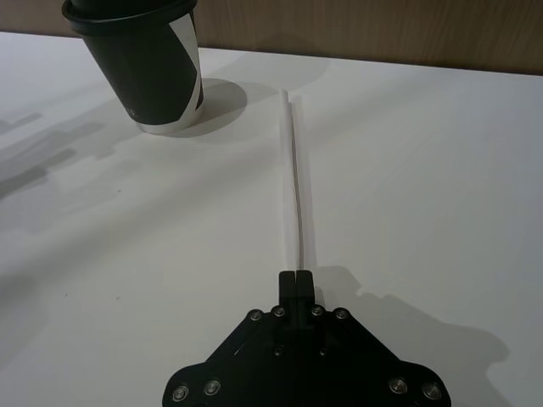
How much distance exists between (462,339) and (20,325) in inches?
9.00

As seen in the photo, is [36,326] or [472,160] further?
[472,160]

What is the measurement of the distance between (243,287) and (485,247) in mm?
141

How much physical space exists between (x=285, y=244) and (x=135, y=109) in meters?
0.16

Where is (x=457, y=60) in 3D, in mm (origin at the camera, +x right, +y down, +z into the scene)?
(175, -136, 312)

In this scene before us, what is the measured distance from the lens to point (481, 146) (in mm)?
247

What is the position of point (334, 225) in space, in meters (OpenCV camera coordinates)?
(0.039, 0.014, 0.209)

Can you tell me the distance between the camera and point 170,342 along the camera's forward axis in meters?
0.17

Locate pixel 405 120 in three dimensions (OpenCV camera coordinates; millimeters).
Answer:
(108, -68, 271)

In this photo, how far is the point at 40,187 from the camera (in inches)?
9.76

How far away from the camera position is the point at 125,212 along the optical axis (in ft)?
0.74

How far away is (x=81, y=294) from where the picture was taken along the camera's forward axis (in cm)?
18.8

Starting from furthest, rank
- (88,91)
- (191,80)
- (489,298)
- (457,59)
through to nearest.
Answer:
(88,91) > (457,59) > (191,80) > (489,298)

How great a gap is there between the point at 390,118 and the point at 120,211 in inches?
8.70

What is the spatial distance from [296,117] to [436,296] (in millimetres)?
176

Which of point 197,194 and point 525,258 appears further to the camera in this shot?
point 197,194

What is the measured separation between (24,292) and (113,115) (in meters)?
0.17

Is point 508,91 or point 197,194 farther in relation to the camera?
point 508,91

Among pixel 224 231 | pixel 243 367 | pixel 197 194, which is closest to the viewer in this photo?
pixel 243 367

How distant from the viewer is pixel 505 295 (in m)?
0.17

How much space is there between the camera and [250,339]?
133 millimetres

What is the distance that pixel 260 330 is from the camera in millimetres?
138

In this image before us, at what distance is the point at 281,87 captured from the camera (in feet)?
1.03
